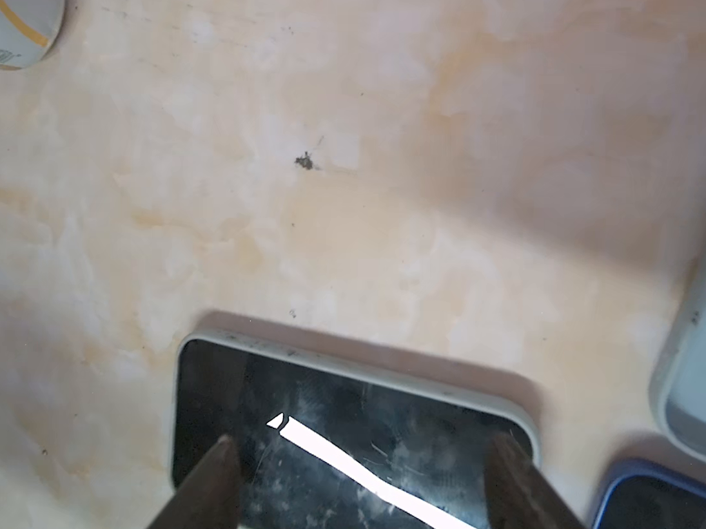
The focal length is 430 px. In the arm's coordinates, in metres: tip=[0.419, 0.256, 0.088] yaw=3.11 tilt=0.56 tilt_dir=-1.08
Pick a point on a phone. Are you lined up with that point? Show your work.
Phone: at (363, 446)
Spot straight below the gripper: (424, 362)
Gap right in the image ≈ -0.022 m
Gap up in the image ≈ -0.030 m
Image right, in the arm's axes = (cos(yaw), sin(yaw)) = (cos(3.11), sin(3.11)) = (-1.000, 0.032)
Image up, in the arm's axes = (-sin(yaw), cos(yaw)) = (-0.032, -1.000)
Move = gap right · image right + gap up · image up = -0.022 · (-1.000, 0.032) + (-0.030) · (-0.032, -1.000) = (0.023, 0.029) m
New position = tip + move = (0.419, 0.256) + (0.023, 0.029) = (0.442, 0.285) m
Distance to move = √(0.023² + 0.029²) = 0.037 m
Lined up (within 0.02 m)? 0.037 ≥ 0.02, so no
